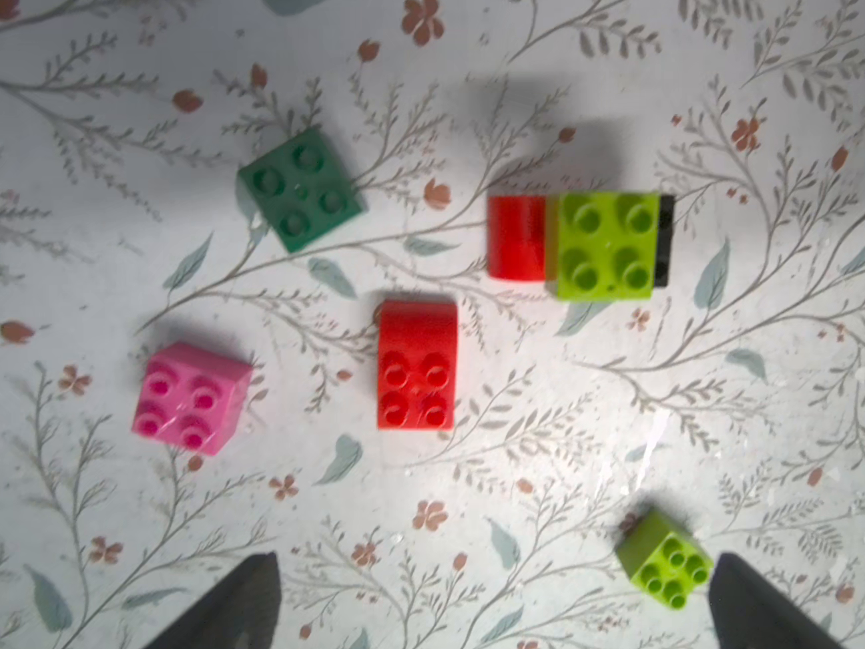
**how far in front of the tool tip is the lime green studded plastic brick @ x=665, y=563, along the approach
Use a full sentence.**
The forward offset of the lime green studded plastic brick @ x=665, y=563 from the gripper's fingertips along the tool axis is 81 millimeters.

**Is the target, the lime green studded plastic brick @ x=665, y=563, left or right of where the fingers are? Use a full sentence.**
In this image, the lime green studded plastic brick @ x=665, y=563 sits on the gripper's right.

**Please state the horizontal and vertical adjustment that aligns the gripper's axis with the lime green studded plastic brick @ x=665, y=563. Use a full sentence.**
The in-plane displacement from the gripper axis to the lime green studded plastic brick @ x=665, y=563 amounts to 85 millimeters to the right and 107 millimeters down.

